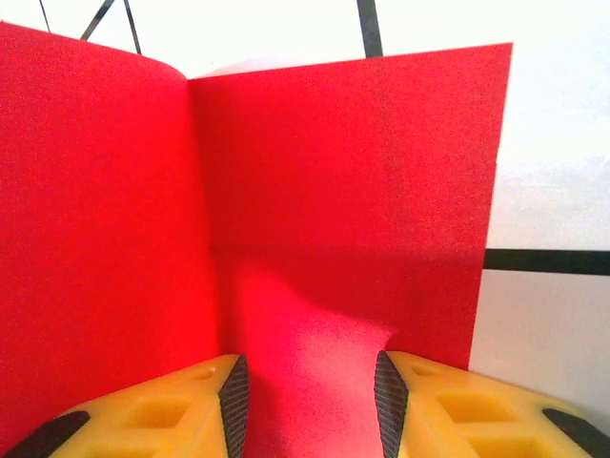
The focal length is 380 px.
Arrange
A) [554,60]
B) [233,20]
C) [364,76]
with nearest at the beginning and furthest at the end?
[554,60] < [364,76] < [233,20]

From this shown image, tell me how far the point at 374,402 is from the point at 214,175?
0.242 feet

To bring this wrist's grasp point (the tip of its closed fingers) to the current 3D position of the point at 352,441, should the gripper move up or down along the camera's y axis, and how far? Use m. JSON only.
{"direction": "down", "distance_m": 0.022}

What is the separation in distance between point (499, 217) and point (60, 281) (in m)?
0.084

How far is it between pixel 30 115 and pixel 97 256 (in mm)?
30

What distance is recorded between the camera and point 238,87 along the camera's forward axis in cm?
9.7

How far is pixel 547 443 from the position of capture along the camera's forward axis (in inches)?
2.12

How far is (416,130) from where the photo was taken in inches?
2.75

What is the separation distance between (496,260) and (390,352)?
0.034 m

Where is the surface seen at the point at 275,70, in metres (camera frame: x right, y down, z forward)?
(-0.007, -0.039, 0.091)

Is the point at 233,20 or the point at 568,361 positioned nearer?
the point at 568,361

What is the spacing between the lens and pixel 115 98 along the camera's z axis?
83 mm

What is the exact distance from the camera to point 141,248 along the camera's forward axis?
91 mm

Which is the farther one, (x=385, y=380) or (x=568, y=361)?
(x=385, y=380)

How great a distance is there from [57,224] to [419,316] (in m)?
0.075

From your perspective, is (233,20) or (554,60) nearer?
(554,60)

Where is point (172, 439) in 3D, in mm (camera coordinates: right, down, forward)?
(-20, 31, 57)

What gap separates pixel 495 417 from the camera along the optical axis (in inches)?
2.59

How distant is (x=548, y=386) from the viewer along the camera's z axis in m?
0.066

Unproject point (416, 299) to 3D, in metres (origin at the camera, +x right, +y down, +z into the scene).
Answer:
(0.023, 0.014, 0.079)

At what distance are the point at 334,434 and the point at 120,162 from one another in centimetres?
9.0

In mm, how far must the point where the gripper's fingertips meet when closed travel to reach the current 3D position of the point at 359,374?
12

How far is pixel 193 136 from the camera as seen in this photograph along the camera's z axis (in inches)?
4.23

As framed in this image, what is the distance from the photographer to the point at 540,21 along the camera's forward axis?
54mm

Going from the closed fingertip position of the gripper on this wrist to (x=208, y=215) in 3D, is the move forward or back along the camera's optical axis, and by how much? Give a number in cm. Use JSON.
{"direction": "forward", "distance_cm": 1.9}

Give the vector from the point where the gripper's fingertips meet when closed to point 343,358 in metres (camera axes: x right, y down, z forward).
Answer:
(0.008, -0.003, 0.002)

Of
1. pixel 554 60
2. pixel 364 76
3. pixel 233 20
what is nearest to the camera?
pixel 554 60
